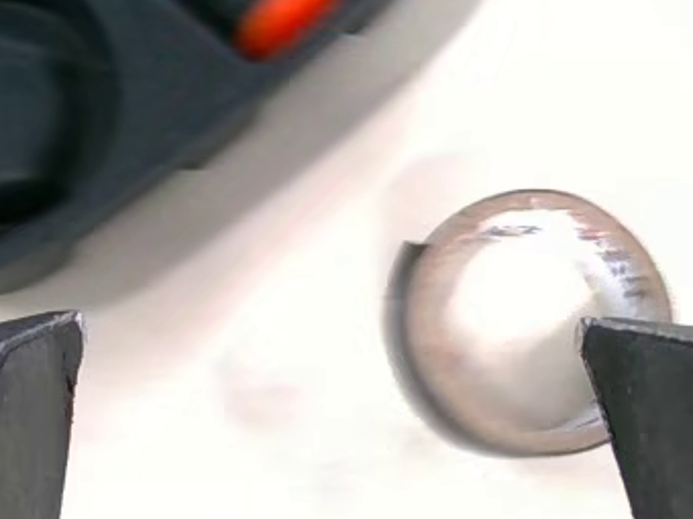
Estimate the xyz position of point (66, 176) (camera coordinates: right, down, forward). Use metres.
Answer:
(-0.050, -0.015, 0.141)

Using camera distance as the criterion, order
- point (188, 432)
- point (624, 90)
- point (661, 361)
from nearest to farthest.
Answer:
1. point (661, 361)
2. point (188, 432)
3. point (624, 90)

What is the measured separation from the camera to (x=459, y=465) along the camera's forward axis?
0.497 ft

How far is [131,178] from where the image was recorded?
0.455ft

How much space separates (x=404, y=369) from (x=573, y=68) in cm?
7.6

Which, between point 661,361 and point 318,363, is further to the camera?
point 318,363

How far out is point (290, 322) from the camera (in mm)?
156

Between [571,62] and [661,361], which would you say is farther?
[571,62]

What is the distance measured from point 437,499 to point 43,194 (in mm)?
92

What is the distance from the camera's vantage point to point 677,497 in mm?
86

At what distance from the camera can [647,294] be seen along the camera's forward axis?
16.1 cm

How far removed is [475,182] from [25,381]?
0.110 metres

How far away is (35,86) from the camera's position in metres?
0.147

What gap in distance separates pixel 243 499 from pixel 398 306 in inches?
1.85

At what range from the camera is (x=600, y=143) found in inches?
6.83

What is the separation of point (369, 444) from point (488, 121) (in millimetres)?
72

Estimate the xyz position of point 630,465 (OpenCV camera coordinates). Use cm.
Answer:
(3.4, 2.4, 9.6)

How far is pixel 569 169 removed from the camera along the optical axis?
0.171 metres

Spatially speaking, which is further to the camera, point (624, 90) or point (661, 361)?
point (624, 90)

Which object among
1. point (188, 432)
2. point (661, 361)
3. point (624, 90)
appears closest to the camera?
point (661, 361)

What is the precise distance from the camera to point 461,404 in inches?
5.90

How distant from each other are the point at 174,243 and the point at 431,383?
57 mm

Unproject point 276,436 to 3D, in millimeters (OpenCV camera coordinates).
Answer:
(-13, 34, 149)
